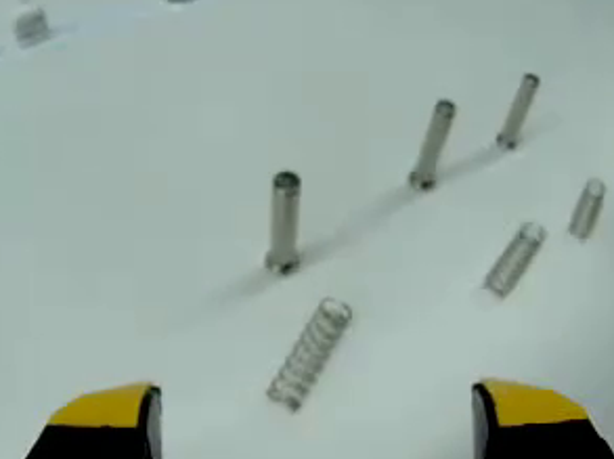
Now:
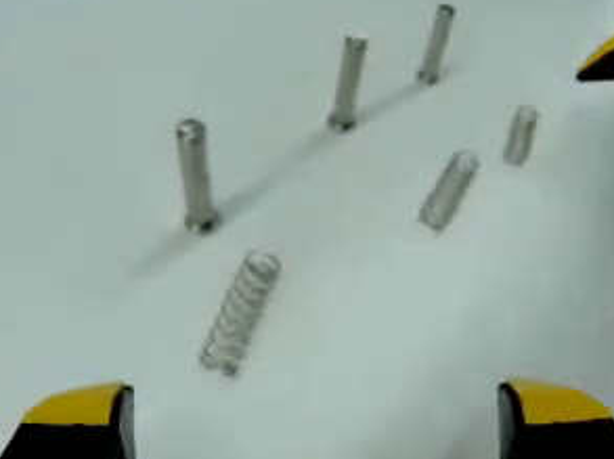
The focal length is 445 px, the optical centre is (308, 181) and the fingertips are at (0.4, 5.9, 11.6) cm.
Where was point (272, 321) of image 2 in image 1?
[338, 365]
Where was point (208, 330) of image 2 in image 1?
[278, 367]
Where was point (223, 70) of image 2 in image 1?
[312, 115]
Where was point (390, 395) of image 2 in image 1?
[436, 443]
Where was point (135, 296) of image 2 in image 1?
[210, 326]
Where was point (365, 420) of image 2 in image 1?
out of view
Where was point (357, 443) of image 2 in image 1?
out of view
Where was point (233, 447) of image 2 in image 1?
out of view
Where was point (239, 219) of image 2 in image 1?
[319, 264]
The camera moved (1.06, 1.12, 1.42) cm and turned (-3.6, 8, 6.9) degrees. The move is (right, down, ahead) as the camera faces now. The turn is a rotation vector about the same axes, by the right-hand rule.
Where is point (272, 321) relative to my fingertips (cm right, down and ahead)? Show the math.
Same point in image 1: (338, 365)
Lens distortion: too large to triangulate
Depth ≈ 17.4 cm
Right of the camera ≈ -1.5 cm
Down from the camera ≈ 5.7 cm
From the fingertips = (right, down, depth) - fingertips = (-1.5, 5.7, 17.4) - (0.4, 5.9, 11.6) = (-1.9, -0.2, 5.8) cm
Between the fingers? no
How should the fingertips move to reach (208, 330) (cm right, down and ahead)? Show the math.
Same point in image 1: (278, 367)
Lens distortion: too large to triangulate
Depth ≈ 16.9 cm
Right of the camera ≈ -4.0 cm
Down from the camera ≈ 6.0 cm
From the fingertips = (right, down, depth) - fingertips = (-4.0, 6.0, 16.9) - (0.4, 5.9, 11.6) = (-4.4, 0.1, 5.3) cm
Between the fingers? no
